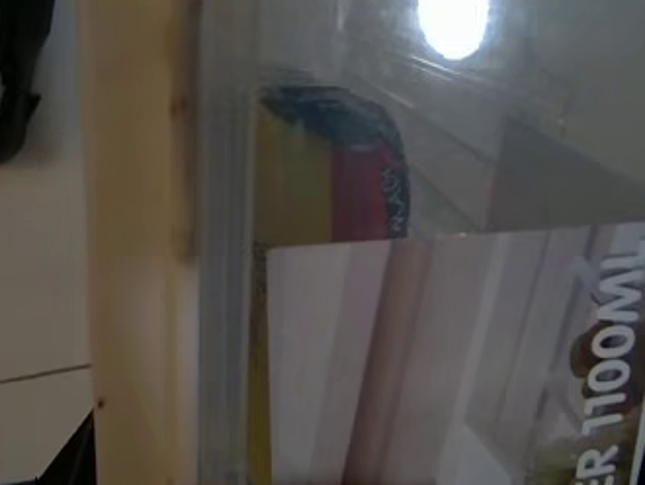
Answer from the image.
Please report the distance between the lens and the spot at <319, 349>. 71 mm
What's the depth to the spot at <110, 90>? 62 mm
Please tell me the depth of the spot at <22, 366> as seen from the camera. 644 mm
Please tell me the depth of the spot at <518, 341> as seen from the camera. 72 mm
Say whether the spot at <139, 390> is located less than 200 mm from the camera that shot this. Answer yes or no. Yes
